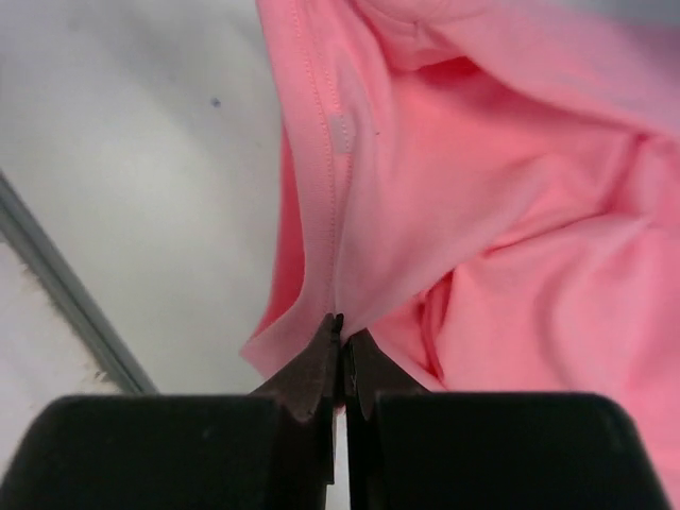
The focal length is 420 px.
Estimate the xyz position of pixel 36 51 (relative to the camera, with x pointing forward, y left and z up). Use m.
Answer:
(0.315, 0.235, 0.157)

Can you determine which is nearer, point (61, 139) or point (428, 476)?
point (428, 476)

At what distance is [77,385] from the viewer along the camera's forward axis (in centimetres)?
28.3

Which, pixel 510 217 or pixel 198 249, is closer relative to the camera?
pixel 510 217

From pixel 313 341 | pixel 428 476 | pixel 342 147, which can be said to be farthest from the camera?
pixel 342 147

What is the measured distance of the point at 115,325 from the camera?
0.289 m

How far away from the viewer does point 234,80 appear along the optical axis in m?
0.290

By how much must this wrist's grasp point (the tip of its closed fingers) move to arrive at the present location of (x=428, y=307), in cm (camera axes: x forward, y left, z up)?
(8.7, -4.9, -0.5)

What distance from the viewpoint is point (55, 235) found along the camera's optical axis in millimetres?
301

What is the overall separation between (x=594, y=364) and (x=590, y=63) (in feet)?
0.540

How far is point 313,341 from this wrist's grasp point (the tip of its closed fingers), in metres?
0.036

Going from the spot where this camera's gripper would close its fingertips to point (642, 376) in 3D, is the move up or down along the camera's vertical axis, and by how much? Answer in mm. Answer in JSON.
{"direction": "down", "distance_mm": 41}

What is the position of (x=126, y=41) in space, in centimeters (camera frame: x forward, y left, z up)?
(30.4, 16.1, 15.9)

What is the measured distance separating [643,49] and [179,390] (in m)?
0.359

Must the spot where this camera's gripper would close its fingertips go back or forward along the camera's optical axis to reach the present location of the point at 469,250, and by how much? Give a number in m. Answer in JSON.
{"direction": "forward", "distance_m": 0.069}

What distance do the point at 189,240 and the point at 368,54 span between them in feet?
0.564

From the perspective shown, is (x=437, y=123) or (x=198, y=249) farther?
(x=198, y=249)

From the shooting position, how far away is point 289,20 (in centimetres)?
16.3

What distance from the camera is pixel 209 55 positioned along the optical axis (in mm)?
294

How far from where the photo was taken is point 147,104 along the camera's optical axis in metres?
0.298

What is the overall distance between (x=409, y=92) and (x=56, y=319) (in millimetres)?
279

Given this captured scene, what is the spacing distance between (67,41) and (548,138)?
0.347m

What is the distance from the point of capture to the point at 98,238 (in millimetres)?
296

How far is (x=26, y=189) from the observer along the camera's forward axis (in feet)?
1.009

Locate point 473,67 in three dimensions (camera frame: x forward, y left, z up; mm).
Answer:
(230, -71, 105)

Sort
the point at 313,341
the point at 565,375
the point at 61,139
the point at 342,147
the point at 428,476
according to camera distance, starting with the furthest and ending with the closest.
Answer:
1. the point at 61,139
2. the point at 565,375
3. the point at 342,147
4. the point at 313,341
5. the point at 428,476

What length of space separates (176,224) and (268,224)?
0.216 feet
